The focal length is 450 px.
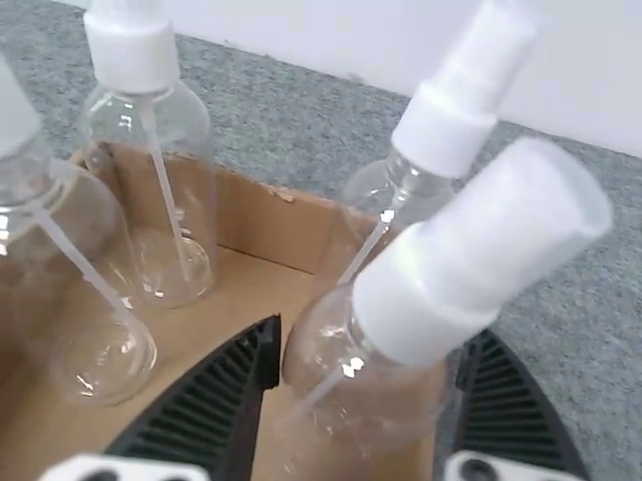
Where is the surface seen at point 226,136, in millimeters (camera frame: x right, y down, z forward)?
(-67, -68, 293)

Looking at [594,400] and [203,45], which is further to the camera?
[203,45]

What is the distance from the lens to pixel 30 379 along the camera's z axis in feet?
0.600

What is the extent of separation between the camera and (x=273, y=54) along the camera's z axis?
0.351 m

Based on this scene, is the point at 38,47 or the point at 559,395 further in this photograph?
the point at 38,47

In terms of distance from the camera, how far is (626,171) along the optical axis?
337 mm

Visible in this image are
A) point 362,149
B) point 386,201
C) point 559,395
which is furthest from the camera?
point 362,149

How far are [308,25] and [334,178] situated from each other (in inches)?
4.98

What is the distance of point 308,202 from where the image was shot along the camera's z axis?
206 mm

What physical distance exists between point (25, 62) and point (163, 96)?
242 millimetres

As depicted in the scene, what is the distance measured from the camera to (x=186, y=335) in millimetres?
207

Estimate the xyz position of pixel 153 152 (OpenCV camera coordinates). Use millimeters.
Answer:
(-58, -29, 150)

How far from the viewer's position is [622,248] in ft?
0.938

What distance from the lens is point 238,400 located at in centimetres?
10.0

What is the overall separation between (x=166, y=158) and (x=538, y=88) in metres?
0.284

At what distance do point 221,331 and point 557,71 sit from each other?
285 millimetres

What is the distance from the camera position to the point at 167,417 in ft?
0.297
